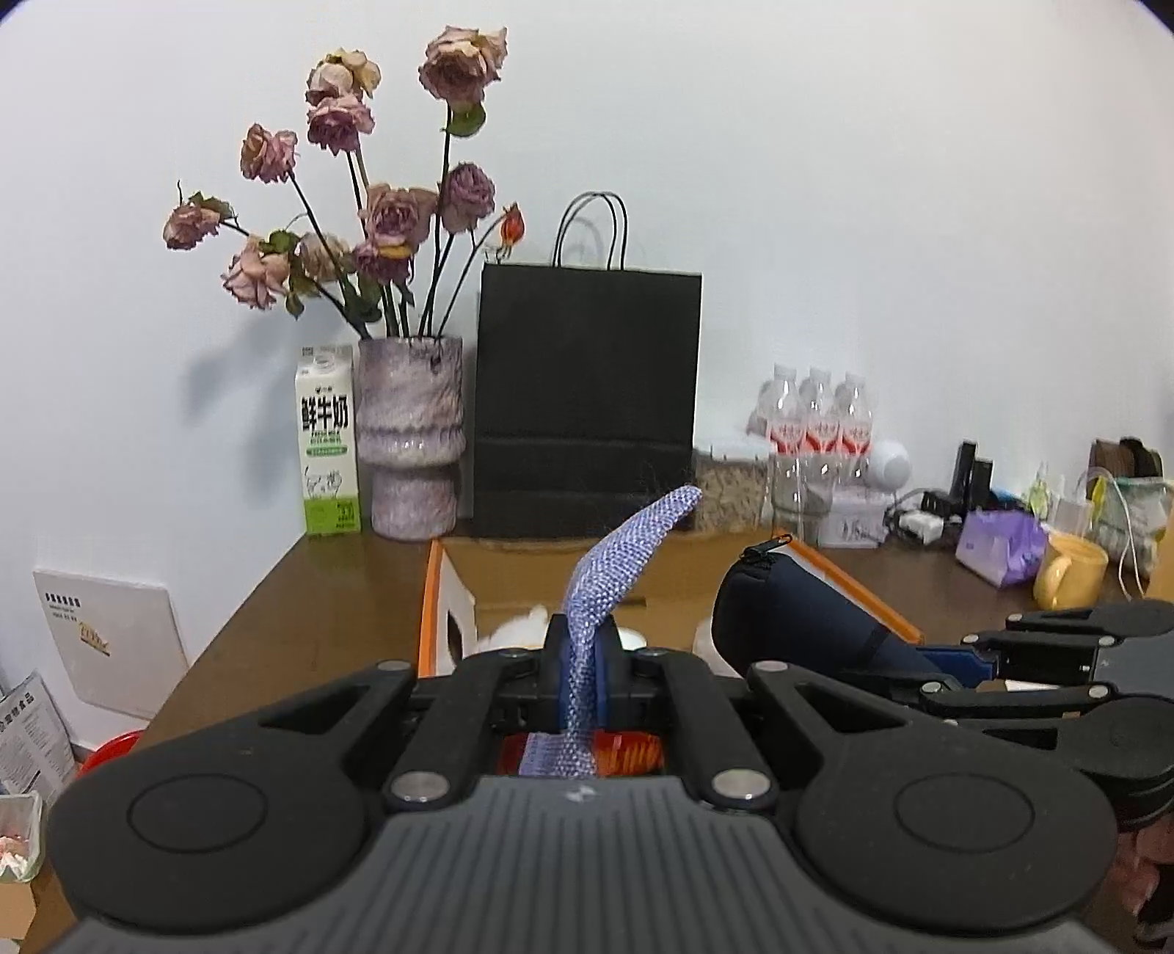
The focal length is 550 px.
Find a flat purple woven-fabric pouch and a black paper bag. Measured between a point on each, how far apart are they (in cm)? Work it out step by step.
Flat purple woven-fabric pouch: pixel (624, 558), depth ≈ 14.6 cm
Black paper bag: pixel (584, 400), depth ≈ 62.5 cm
Difference in the image plane ≈ 12.3 cm
Depth difference = 62.5 − 14.6 = 47.9 cm
Total distance = √(difference in the image plane² + depth difference²) = √(12.3² + 47.9²) = 49.5 cm
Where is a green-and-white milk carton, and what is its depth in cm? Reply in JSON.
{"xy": [327, 440], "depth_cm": 61.7}
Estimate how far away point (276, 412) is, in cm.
69.6
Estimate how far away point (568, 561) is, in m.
0.495
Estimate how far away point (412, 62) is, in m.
0.567
